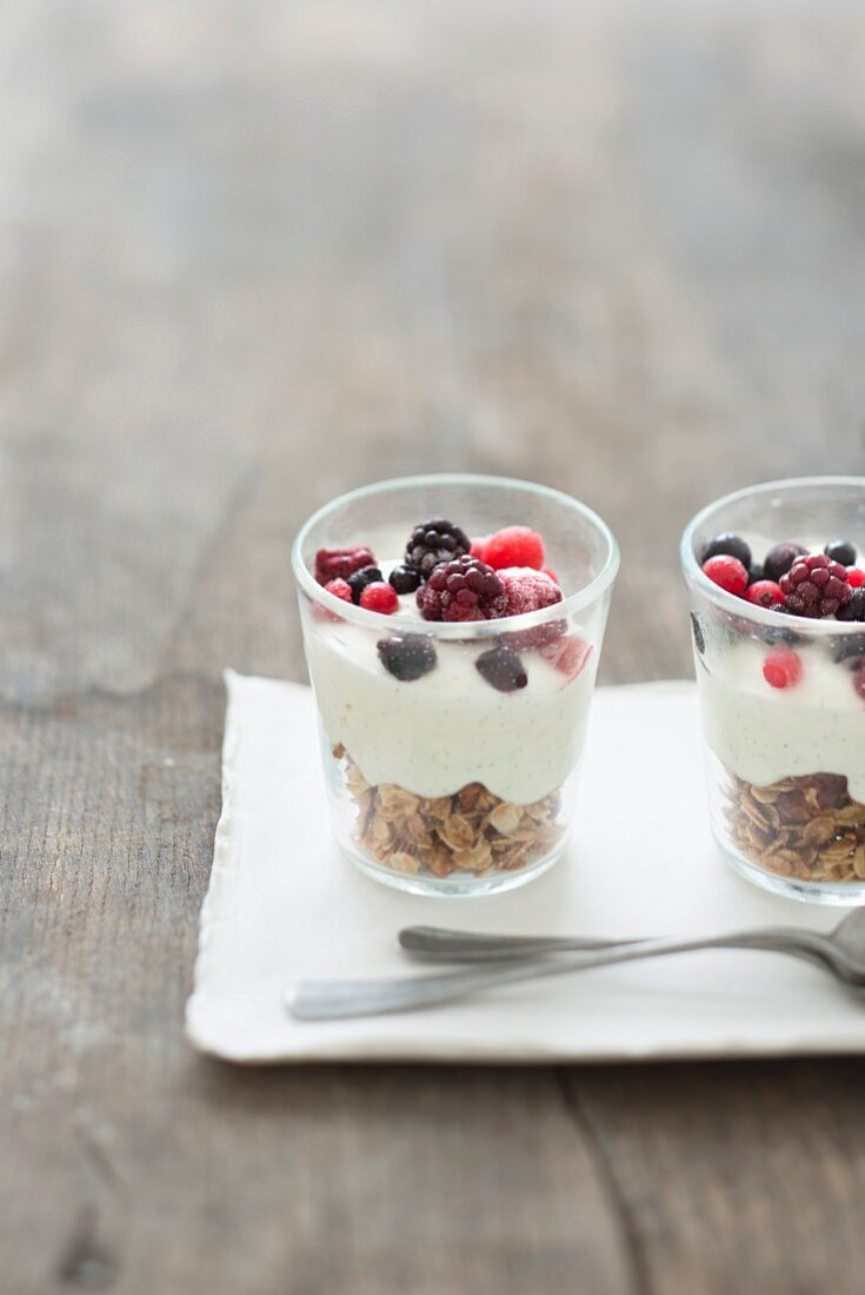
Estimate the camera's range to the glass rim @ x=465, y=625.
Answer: 513 mm.
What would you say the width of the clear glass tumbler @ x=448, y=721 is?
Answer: 68 mm.
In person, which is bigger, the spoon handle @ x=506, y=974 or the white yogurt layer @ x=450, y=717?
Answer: The spoon handle.
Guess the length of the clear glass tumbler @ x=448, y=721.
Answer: 103 mm.
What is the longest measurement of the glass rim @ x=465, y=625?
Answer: 79 mm.
